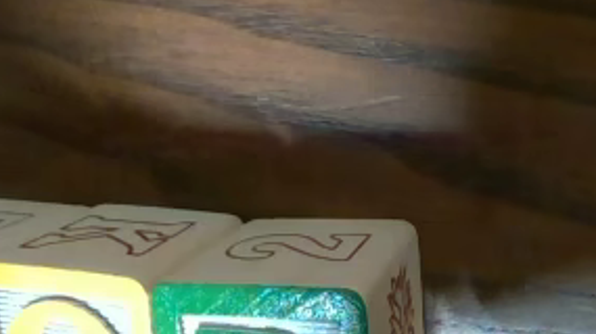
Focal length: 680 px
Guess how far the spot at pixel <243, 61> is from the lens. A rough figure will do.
The estimated depth of the spot at pixel <243, 61> from the camera is 114 mm.
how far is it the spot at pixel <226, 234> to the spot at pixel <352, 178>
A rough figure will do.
The vector from the spot at pixel <226, 234> to the spot at pixel <352, 178> has a length of 22 mm.
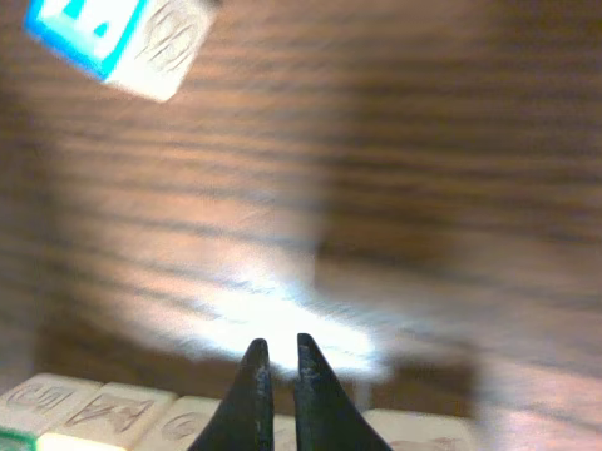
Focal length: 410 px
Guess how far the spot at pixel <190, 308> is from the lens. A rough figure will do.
The estimated depth of the spot at pixel <190, 308> from the camera is 131 mm.
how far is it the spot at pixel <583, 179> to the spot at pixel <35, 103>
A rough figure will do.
The vector from the spot at pixel <583, 179> to the spot at pixel <35, 103> has a length of 167 mm.
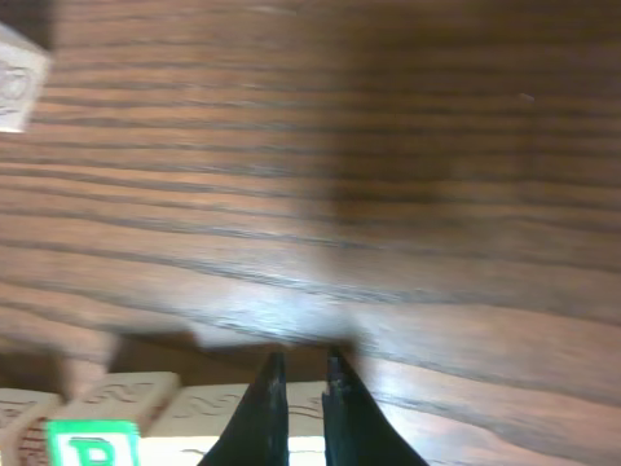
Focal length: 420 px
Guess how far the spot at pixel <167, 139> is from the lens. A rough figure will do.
The estimated depth of the spot at pixel <167, 139> from the camera is 136 mm.
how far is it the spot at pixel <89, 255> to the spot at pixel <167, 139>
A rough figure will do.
The vector from the spot at pixel <89, 255> to the spot at pixel <167, 139> has a length of 51 mm.
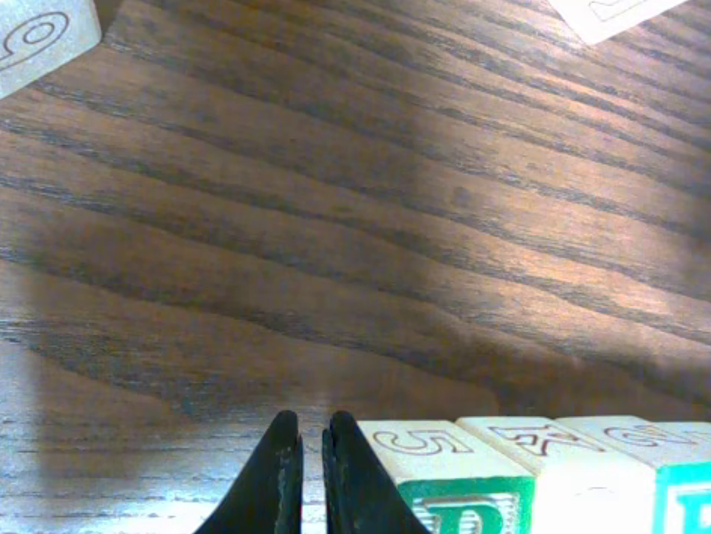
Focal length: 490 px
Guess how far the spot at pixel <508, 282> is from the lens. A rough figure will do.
The estimated depth of the spot at pixel <508, 282> from the camera is 128 mm.
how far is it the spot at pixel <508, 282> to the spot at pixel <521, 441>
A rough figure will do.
The vector from the spot at pixel <508, 282> to the spot at pixel <521, 441> has a length of 39 mm.
